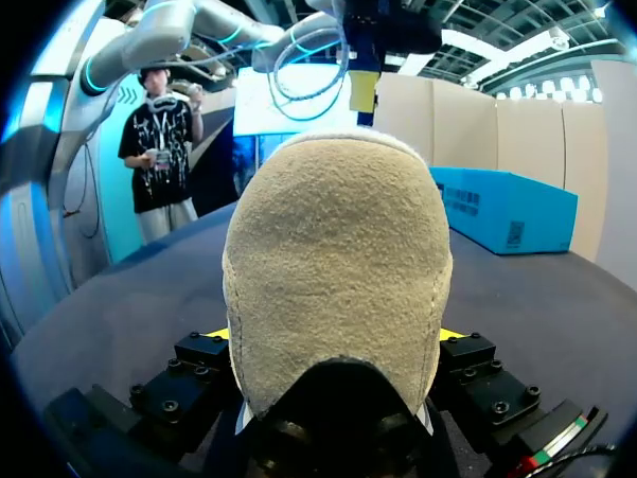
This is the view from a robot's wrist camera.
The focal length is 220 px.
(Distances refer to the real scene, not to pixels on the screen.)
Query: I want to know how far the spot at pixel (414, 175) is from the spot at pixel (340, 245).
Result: 2.6 cm
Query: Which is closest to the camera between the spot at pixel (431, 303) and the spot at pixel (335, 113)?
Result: The spot at pixel (431, 303)
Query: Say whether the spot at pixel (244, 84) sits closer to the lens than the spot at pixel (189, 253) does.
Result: Nope
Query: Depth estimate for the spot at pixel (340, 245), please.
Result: 5.0 cm
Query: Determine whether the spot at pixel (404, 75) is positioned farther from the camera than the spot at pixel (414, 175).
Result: Yep
